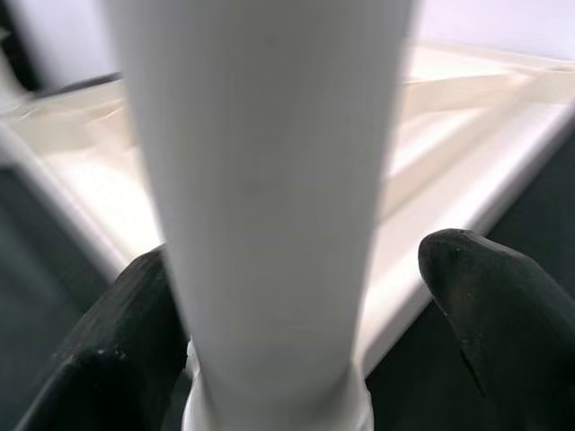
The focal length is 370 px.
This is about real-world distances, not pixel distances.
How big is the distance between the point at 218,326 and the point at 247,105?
0.038 meters

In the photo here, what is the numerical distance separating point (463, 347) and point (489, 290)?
1.5 cm

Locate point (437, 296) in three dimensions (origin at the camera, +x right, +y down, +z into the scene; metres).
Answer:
(0.038, 0.022, 0.092)

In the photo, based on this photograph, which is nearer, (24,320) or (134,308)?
(134,308)

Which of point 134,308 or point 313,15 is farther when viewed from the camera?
point 134,308

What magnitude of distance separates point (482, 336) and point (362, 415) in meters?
0.034

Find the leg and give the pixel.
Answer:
(270, 180)

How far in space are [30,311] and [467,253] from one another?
0.209 m

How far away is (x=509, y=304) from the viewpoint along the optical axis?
0.218ft

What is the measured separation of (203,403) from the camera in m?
0.076

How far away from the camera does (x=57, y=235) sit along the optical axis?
0.772ft

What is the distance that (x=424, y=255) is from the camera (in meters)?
0.094

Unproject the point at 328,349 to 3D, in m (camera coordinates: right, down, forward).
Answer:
(0.008, 0.026, 0.067)

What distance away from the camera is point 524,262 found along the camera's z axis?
71 mm

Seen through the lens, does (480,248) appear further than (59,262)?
No

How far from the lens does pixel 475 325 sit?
74mm

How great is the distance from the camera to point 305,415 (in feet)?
0.239

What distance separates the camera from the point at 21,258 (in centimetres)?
22.1
